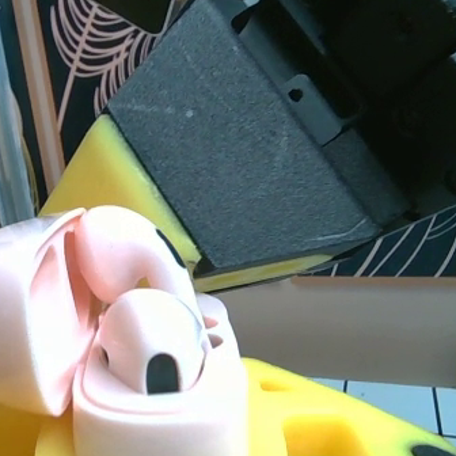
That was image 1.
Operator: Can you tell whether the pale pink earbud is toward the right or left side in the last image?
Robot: left
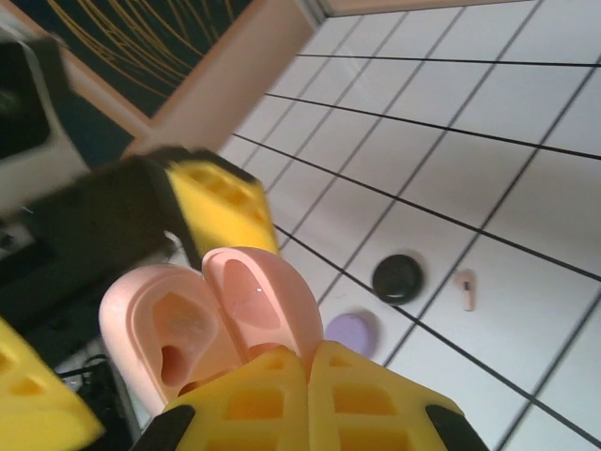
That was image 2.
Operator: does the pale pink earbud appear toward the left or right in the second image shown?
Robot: right
